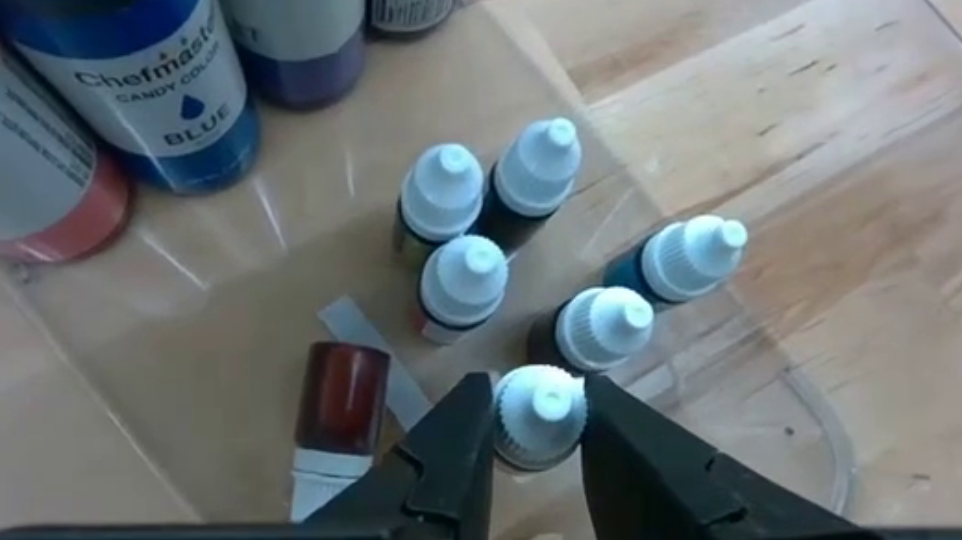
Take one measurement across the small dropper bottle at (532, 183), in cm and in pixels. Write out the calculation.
Actual size ≈ 1.7 cm
Edge pixels: (500, 160), (562, 204)
Apparent size = √((562 − 500)² + (204 − 160)²) = 76 px
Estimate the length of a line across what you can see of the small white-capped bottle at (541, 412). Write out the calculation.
Actual size ≈ 1.7 cm
Edge pixels: (541, 365), (541, 470)
Apparent size = 470 − 365 = 105 px
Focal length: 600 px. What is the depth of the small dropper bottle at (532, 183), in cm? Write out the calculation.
Distance from the camera = focal length × actual size ÷ apparent size = 600 × 1.7 ÷ 76 = 13.4 cm
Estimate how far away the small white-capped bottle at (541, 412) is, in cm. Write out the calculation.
Distance from the camera = focal length × actual size ÷ apparent size = 600 × 1.7 ÷ 105 = 9.7 cm
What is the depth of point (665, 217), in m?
0.18
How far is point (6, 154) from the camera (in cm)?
10.2
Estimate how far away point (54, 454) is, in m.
0.14
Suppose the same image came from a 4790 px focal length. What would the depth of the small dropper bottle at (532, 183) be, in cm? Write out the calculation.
Distance from the camera = focal length × actual size ÷ apparent size = 4790 × 1.7 ÷ 76 = 107.1 cm
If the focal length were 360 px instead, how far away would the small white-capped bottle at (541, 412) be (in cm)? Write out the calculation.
Distance from the camera = focal length × actual size ÷ apparent size = 360 × 1.7 ÷ 105 = 5.8 cm
